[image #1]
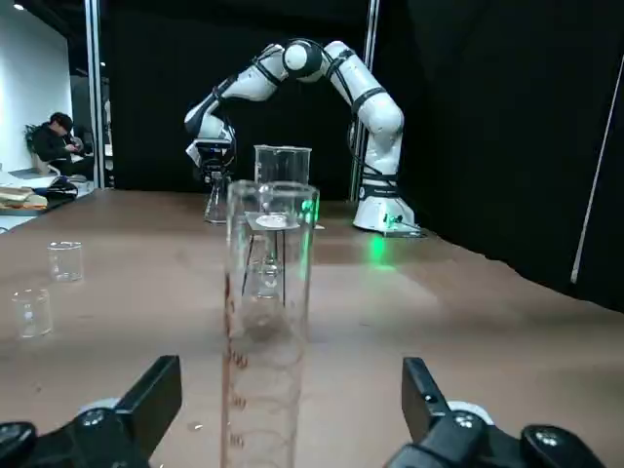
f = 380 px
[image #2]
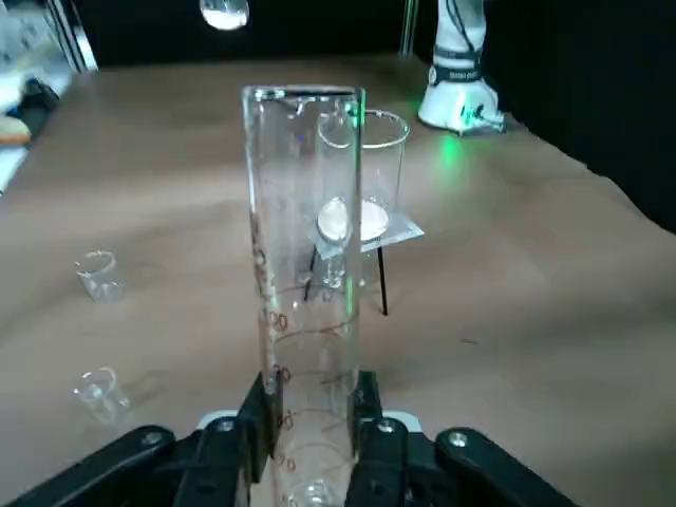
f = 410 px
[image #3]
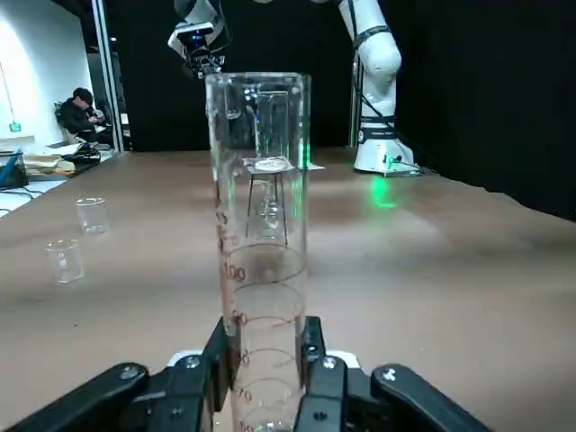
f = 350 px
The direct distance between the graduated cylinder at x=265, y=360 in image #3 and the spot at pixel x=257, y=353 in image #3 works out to 4 mm.
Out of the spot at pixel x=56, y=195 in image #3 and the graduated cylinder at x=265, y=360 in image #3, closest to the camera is the graduated cylinder at x=265, y=360 in image #3.
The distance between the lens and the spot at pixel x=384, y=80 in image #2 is 1316 mm.
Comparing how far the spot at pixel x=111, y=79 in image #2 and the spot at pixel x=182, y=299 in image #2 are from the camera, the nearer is the spot at pixel x=182, y=299 in image #2.
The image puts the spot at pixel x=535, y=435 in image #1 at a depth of 90 mm.
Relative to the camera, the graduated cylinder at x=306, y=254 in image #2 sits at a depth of 110 mm.
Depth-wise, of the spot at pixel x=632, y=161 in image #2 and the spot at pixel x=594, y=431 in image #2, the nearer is the spot at pixel x=594, y=431 in image #2.
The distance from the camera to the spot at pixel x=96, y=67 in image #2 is 1332 mm.
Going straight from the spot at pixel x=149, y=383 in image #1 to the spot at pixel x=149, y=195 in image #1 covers 1583 mm.
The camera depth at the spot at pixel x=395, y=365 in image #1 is 465 mm.
